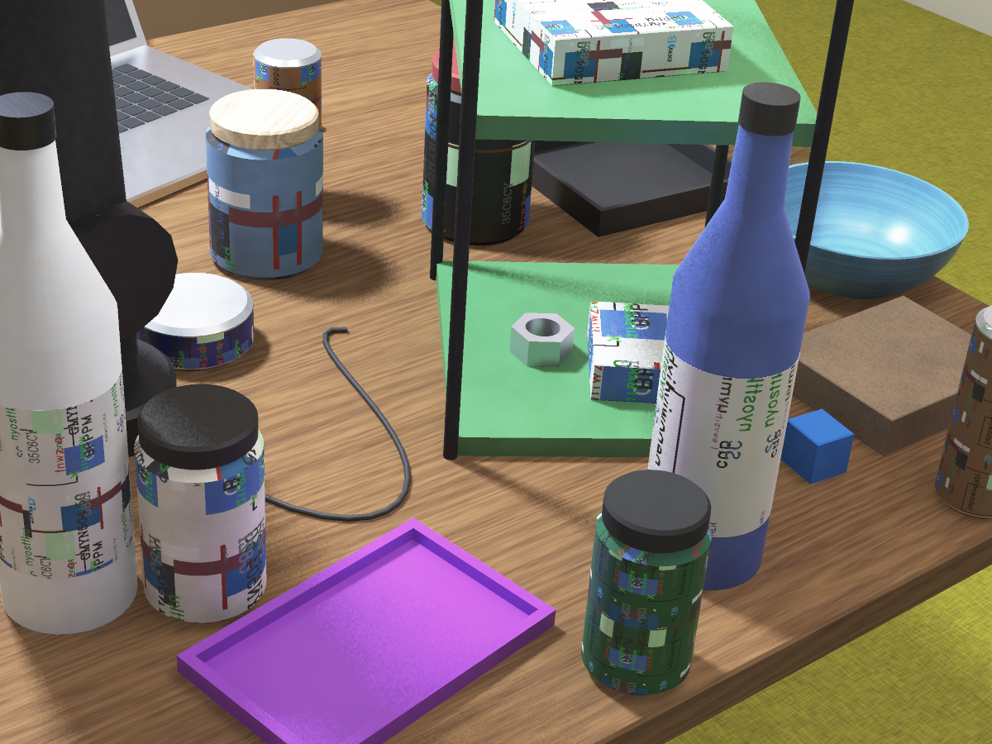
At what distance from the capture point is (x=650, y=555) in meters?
0.867

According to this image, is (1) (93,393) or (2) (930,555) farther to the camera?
(2) (930,555)

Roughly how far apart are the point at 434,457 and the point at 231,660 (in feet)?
0.751

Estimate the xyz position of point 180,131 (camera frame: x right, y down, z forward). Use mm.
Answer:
(-274, -209, 1466)

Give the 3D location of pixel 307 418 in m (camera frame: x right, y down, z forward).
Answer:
(-0.126, 0.031, 1.128)

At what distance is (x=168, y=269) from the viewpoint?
3.416 feet

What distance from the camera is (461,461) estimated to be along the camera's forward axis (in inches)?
43.19

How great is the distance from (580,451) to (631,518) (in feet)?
0.796

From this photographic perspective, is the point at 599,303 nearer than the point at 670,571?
No

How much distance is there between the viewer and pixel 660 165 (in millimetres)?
1484

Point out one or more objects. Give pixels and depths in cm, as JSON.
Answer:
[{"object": "can", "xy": [202, 322], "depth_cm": 115.6}, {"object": "box", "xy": [626, 350], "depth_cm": 114.1}]

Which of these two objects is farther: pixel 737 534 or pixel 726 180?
pixel 726 180

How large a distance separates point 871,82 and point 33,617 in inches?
126.17

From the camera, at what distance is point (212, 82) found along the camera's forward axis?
1.558m

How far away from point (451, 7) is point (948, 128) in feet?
8.879

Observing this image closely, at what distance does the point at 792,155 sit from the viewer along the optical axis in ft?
9.284

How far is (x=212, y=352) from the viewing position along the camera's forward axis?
116.0cm

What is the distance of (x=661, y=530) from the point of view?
85.9 centimetres
